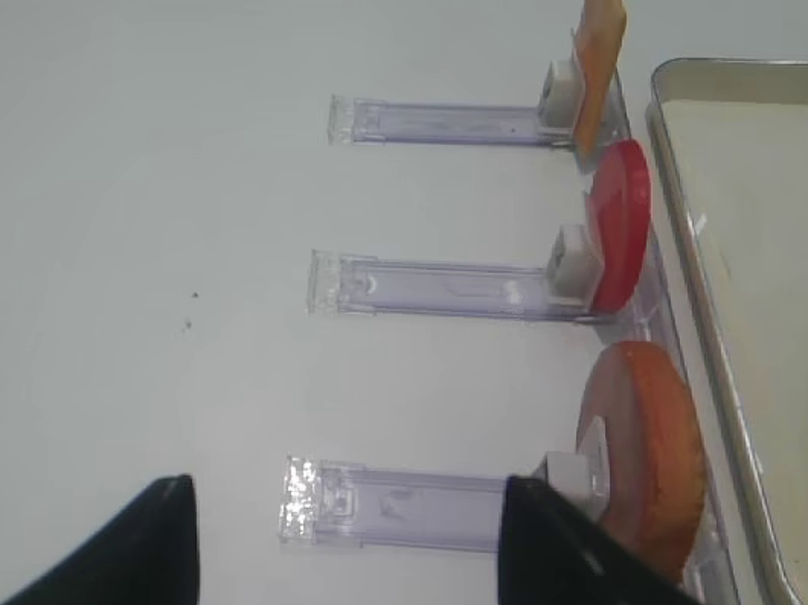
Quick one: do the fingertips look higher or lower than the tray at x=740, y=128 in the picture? The fingertips are lower in the picture.
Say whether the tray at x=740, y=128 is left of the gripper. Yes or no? no
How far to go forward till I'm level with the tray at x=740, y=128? About 13.2in, forward only.
